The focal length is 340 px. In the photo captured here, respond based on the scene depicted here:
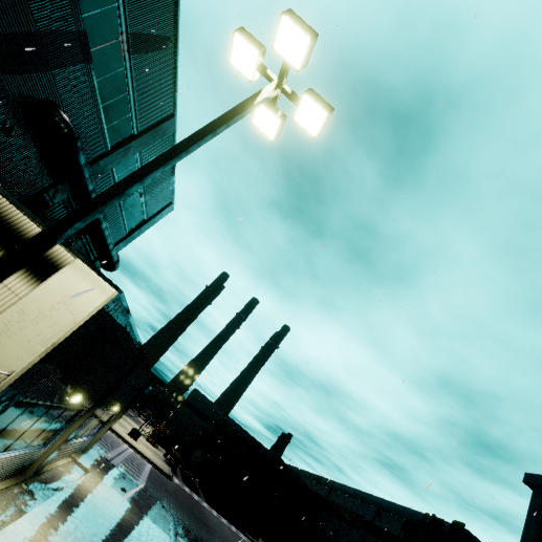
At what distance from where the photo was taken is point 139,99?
52.9ft

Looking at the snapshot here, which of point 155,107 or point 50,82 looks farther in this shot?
point 155,107

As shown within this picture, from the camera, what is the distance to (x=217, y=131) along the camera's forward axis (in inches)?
244

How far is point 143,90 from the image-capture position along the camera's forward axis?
52.2 ft

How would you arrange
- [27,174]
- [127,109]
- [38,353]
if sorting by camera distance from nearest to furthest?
[38,353], [27,174], [127,109]

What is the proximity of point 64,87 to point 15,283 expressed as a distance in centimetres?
977

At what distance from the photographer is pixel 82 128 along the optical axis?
14.7m

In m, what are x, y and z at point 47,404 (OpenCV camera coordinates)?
(-5.38, 3.27, 8.27)

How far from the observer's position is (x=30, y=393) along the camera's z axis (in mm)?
6982

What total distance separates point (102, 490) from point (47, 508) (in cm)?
587

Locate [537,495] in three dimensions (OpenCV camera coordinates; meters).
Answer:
(17.69, 14.93, 20.17)

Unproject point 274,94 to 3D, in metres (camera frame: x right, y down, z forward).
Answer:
(0.09, -3.51, 7.04)

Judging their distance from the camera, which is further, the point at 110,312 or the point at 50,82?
the point at 50,82

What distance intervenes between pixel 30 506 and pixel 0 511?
66.3 inches

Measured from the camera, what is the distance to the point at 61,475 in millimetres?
13560

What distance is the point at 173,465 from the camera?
154 feet

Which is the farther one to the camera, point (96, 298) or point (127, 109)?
point (127, 109)

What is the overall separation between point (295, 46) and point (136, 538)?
16.9 metres

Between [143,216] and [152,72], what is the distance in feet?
34.2

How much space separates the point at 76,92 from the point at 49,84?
1084 mm

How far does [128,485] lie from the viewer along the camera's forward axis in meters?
18.8

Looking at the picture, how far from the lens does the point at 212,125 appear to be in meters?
6.13

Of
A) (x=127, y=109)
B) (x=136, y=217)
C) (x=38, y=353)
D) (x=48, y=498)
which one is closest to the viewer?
(x=38, y=353)
